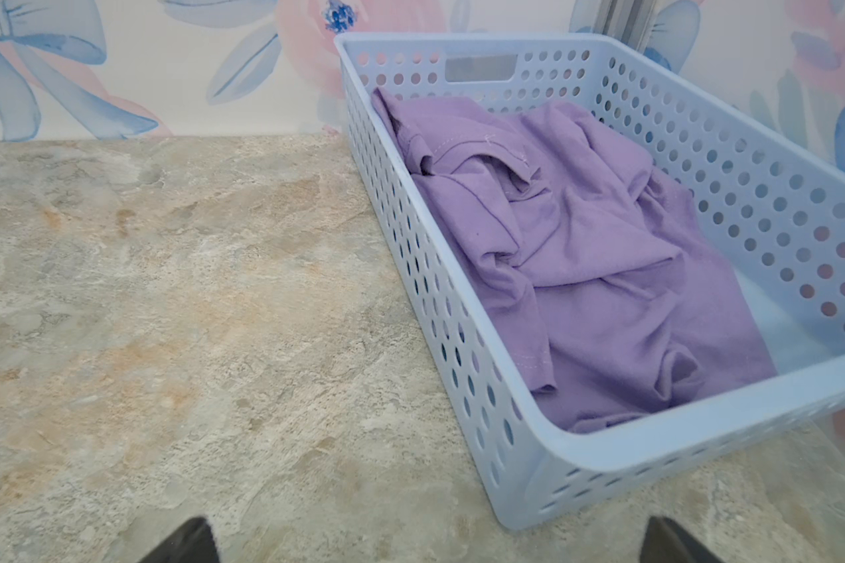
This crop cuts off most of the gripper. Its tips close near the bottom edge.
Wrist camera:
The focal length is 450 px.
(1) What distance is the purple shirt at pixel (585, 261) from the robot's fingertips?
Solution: 206 millimetres
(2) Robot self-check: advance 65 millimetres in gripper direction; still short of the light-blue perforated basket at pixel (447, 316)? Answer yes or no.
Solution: yes
